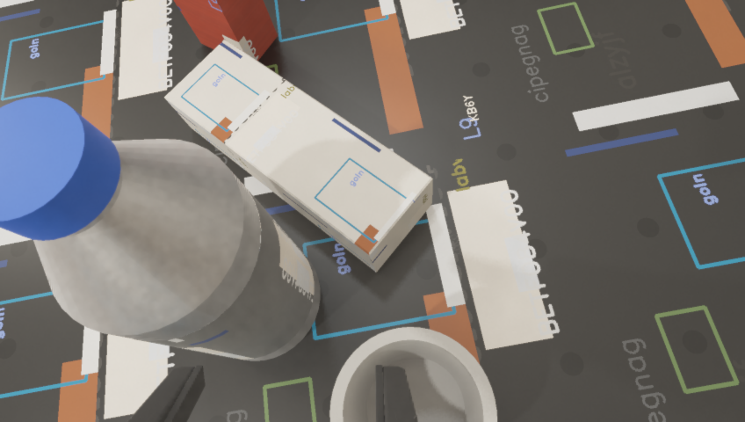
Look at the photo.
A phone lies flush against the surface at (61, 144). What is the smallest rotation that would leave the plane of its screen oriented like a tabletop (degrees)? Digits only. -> 0
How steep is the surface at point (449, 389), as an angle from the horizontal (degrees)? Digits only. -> 0
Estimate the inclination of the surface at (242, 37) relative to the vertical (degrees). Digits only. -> 0
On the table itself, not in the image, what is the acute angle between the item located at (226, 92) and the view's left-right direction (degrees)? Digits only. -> 39
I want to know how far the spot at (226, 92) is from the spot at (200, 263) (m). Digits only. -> 0.153
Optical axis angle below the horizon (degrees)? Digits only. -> 68
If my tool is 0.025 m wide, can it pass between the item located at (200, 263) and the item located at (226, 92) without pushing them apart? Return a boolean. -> false
